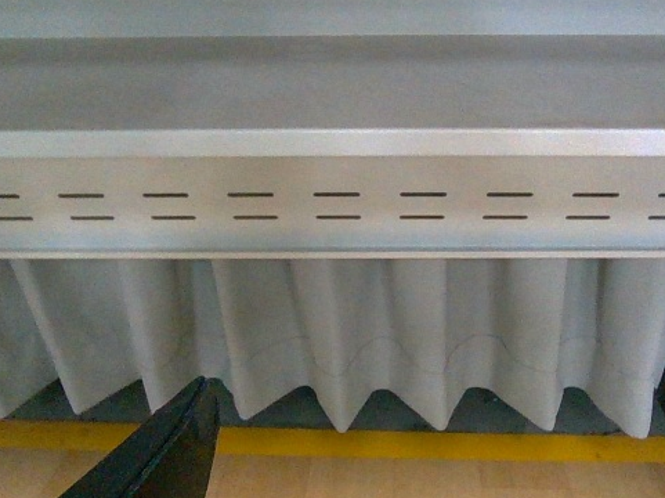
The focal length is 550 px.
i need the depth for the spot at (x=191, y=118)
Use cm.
43.3 centimetres

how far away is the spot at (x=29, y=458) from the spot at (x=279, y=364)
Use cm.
36.8 centimetres

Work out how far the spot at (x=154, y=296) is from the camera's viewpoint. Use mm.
765 millimetres

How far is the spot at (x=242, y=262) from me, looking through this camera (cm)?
74.8 centimetres

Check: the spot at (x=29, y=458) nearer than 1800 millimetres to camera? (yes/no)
yes

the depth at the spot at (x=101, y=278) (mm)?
798 millimetres

